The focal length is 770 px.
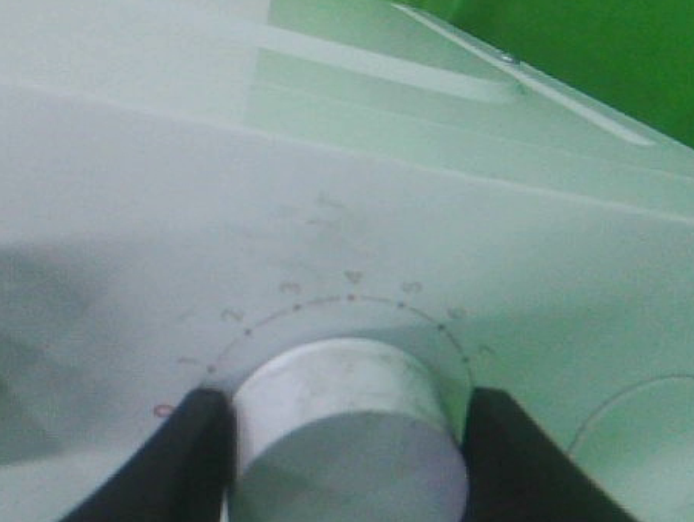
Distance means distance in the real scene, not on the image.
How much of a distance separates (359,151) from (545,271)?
3.3cm

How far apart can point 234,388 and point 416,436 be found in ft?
0.09

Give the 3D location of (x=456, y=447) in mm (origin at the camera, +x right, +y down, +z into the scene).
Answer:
(15, 26, 106)

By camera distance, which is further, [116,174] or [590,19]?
[590,19]

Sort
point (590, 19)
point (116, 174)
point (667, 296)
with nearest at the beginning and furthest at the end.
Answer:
point (116, 174) < point (667, 296) < point (590, 19)

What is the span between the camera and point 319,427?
0.10 metres

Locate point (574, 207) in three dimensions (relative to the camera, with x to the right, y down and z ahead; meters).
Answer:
(0.032, -0.008, 0.108)

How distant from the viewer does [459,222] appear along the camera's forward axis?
106 millimetres

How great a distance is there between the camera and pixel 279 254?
0.10m

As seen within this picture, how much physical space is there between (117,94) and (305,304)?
1.47 inches

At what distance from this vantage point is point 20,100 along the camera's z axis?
0.09 metres

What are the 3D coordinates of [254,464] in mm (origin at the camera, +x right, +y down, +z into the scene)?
(-12, 27, 101)

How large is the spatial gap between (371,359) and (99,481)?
0.156ft

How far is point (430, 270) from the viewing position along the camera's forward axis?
109 millimetres

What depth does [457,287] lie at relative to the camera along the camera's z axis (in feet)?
0.36

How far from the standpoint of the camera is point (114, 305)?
0.10 metres

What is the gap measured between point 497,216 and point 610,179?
25 millimetres

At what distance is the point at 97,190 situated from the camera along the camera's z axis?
0.10 metres

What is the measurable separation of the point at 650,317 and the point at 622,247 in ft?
0.05

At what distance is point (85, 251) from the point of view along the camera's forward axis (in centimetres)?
10.1

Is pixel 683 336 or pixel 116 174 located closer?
pixel 116 174

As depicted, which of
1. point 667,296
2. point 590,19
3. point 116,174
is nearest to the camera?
point 116,174

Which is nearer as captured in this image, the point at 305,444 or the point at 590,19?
the point at 305,444
